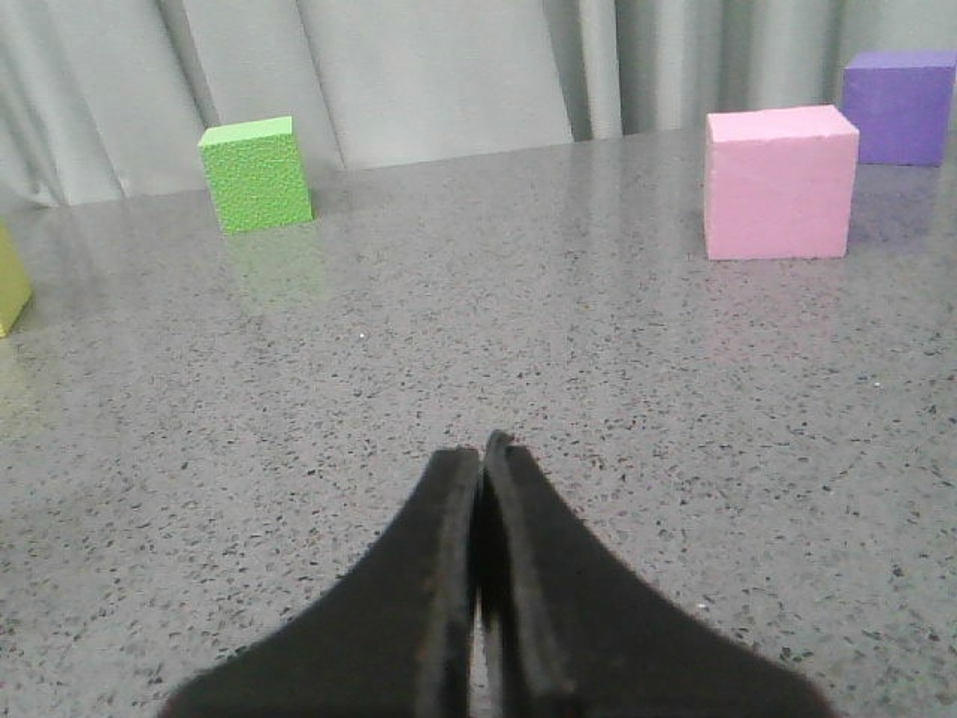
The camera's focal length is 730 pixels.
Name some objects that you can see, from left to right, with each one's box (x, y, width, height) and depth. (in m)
yellow block: [0, 223, 31, 114], 0.414 m
green block: [197, 117, 116, 116], 0.485 m
pink block: [704, 105, 156, 154], 0.345 m
purple block: [842, 51, 115, 115], 0.454 m

